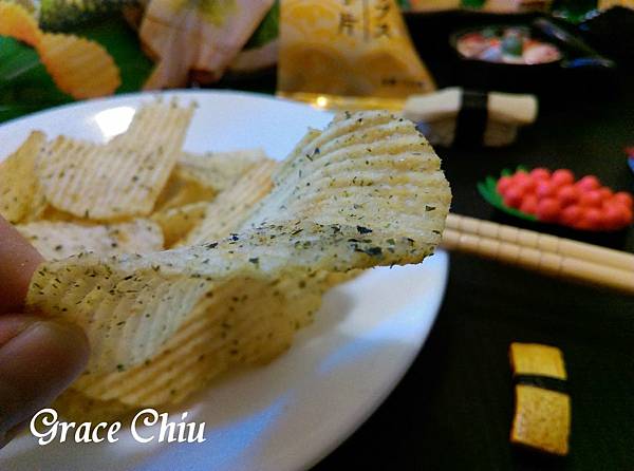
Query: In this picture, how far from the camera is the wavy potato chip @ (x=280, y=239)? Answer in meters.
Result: about 0.133 m
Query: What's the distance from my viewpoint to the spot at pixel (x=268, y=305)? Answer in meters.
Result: about 0.173 m
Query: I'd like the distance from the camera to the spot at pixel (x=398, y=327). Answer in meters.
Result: about 0.175 m
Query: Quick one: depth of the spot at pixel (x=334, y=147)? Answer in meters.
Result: about 0.153 m
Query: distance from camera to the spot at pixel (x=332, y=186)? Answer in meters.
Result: about 0.146 m
